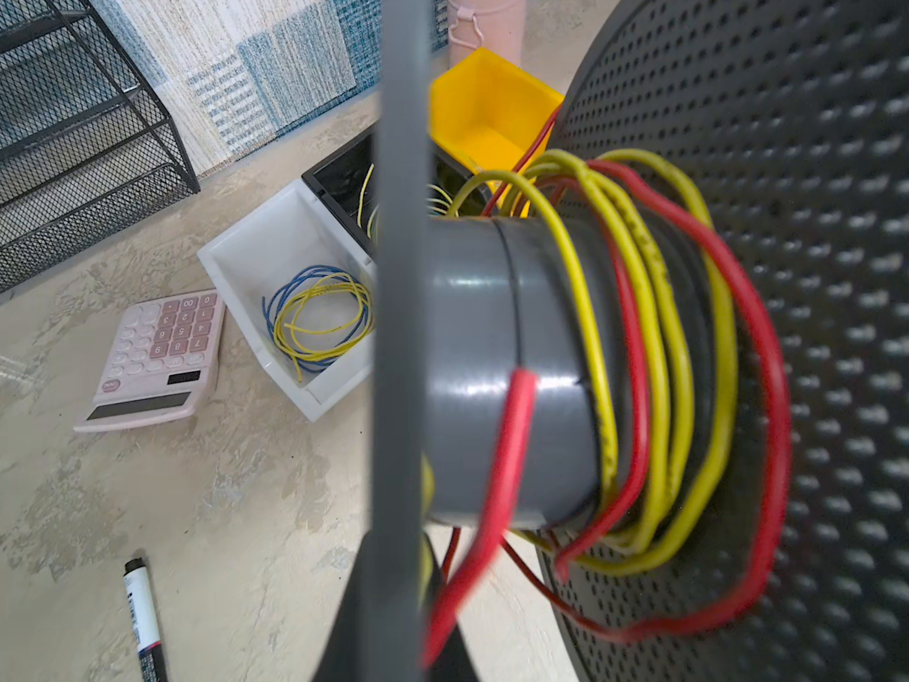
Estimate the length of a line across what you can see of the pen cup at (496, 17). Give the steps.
True size ≈ 8.4 cm
Endpoints: (448, 19), (525, 16)
Apparent size = √((525 − 448)² + (19 − 16)²) = 77 px
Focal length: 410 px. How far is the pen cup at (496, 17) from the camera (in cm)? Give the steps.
Distance = focal length × true size ÷ apparent size = 410 × 8.4 ÷ 77 = 44.7 cm
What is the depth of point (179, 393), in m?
0.390
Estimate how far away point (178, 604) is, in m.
0.345
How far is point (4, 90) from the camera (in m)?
0.408
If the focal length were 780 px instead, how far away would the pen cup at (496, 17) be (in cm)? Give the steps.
Distance = focal length × true size ÷ apparent size = 780 × 8.4 ÷ 77 = 85.1 cm
